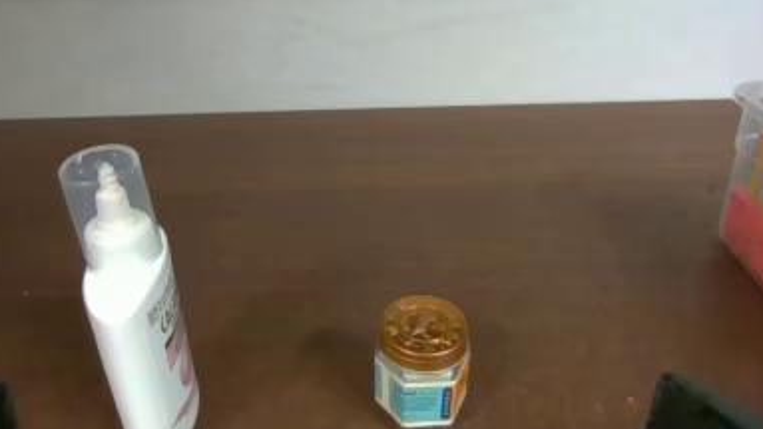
Horizontal direction for moving the jar to the bottle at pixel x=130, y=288? (left/right)

left

Is the jar too wide for the jaws at an opening of 5.9 centimeters? Write 1 for yes and 0 for no.

0

